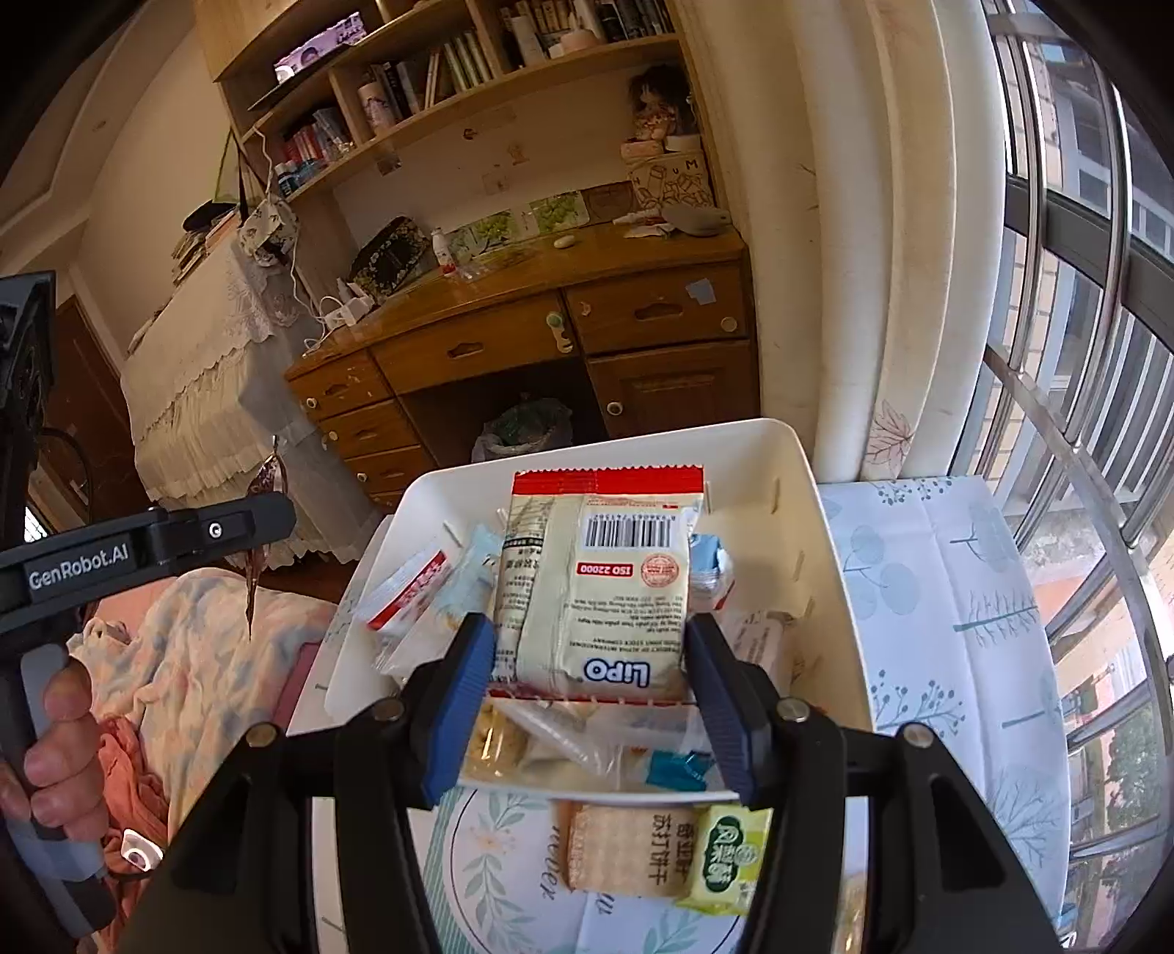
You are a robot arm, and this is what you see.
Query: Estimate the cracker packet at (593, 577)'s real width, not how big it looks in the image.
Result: Around 2.3 inches
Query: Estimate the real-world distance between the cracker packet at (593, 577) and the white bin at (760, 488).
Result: Around 10.0 inches
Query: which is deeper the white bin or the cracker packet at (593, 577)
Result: The white bin
